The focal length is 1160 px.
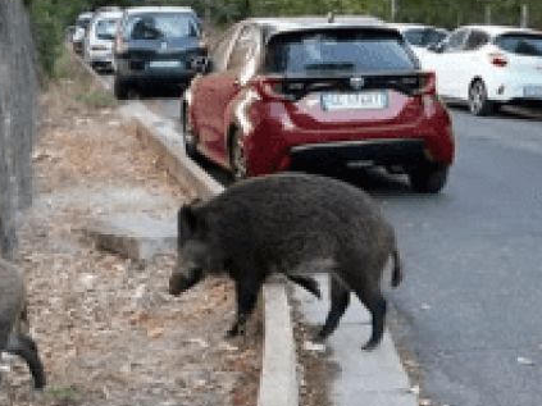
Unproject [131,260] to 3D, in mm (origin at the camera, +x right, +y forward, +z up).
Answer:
(-1004, 8342, -414)

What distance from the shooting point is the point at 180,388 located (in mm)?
5715

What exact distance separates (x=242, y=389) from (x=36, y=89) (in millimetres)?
11555

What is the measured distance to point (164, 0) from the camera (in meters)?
70.0

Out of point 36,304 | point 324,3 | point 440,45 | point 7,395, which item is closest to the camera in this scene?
point 7,395

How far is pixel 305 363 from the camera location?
614 centimetres

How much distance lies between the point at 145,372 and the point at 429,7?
107 feet

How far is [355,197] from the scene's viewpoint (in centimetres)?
642

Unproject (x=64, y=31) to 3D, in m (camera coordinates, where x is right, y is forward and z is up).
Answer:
(-5.18, 29.19, 4.31)

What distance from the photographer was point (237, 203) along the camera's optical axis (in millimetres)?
6386

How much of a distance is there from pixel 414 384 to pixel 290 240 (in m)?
1.02

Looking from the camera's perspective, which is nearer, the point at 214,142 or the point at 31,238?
the point at 31,238

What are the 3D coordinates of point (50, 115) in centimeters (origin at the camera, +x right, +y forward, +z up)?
(-368, 1942, 146)

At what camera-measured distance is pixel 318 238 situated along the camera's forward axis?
6.26 m

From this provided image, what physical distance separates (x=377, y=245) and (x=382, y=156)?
470 cm

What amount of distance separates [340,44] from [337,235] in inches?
196

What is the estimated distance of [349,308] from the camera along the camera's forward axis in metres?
7.21

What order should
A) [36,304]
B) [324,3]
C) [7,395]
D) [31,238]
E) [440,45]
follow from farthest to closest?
[324,3], [440,45], [31,238], [36,304], [7,395]

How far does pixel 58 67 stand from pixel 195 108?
47.6 feet

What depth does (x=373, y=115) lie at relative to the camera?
10.9 meters

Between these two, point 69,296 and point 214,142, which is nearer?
point 69,296

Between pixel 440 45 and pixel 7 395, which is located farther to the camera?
pixel 440 45

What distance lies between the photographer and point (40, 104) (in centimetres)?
1903
